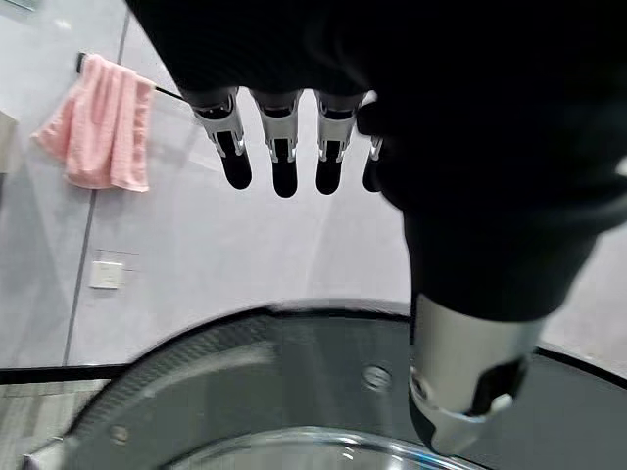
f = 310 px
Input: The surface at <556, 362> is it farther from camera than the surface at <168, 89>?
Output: nope
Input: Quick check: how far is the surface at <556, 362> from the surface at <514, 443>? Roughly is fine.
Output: 40 mm
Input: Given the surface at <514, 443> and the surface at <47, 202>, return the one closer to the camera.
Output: the surface at <514, 443>
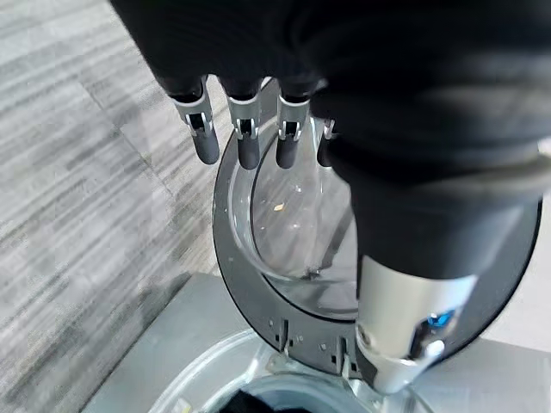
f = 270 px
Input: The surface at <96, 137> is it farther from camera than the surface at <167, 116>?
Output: nope
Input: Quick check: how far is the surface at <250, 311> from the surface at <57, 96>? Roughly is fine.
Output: 516 mm
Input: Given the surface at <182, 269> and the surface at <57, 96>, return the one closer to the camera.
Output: the surface at <57, 96>
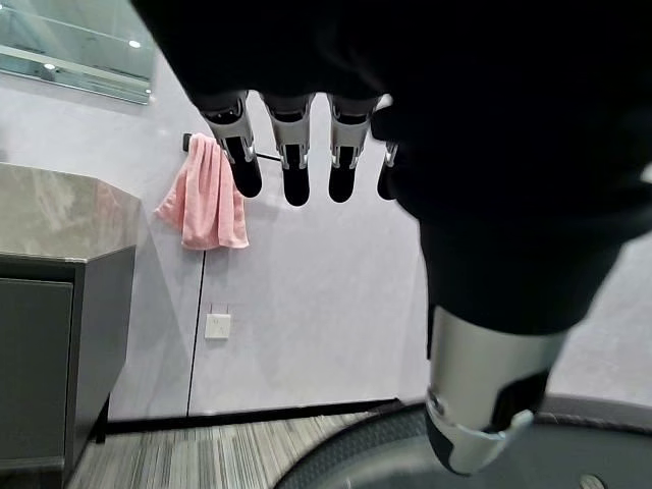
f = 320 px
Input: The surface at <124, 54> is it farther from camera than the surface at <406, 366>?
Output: nope
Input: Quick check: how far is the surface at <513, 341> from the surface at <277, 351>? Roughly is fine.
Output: 1014 mm
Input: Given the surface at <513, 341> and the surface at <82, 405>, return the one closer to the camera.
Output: the surface at <513, 341>
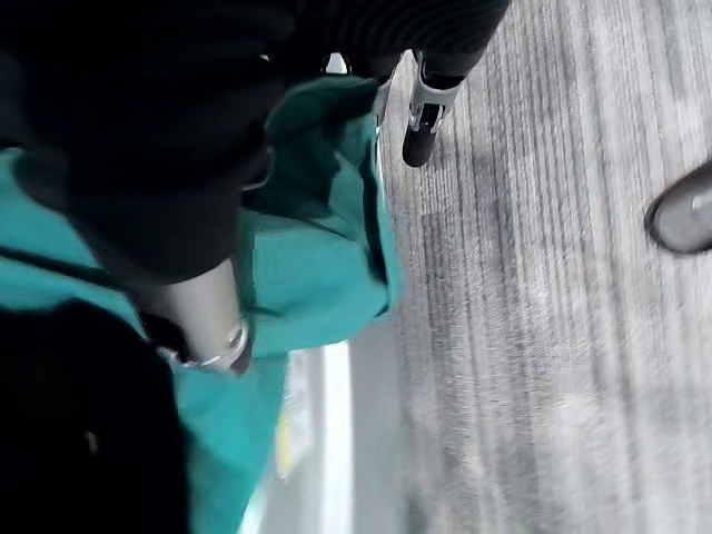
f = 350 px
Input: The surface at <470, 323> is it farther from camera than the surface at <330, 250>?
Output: yep
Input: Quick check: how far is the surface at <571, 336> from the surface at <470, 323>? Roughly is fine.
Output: 91 mm
